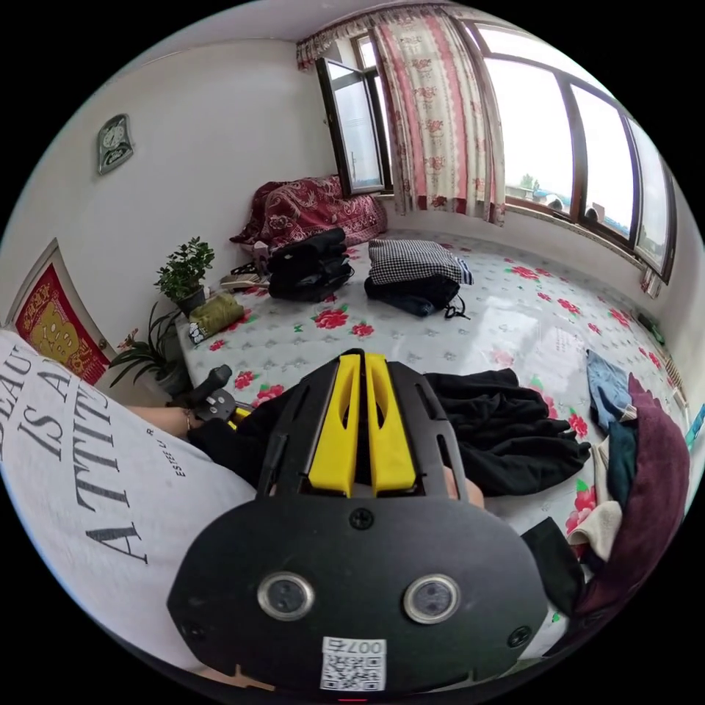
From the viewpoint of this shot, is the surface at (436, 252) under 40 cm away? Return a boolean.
false
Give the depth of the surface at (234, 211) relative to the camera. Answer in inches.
about 54.5 in
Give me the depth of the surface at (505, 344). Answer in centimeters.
about 66.8 cm
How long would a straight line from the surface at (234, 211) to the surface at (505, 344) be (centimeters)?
about 219.8 cm
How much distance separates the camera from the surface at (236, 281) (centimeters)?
about 135.7 cm
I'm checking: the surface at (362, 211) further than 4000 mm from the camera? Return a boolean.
false
